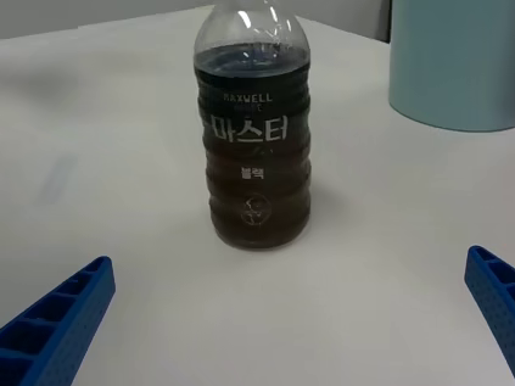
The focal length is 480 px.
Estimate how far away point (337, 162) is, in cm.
40.8
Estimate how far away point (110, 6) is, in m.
1.367
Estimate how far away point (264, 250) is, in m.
0.309
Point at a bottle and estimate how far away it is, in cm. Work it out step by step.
Location: (253, 111)
Edges: (198, 97), (310, 96)
Apparent size = √((310 − 198)² + (97 − 96)²) = 112 px
Actual size ≈ 6.5 cm
Depth = focal length × actual size / apparent size = 480 × 6.5 / 112 = 27.9 cm
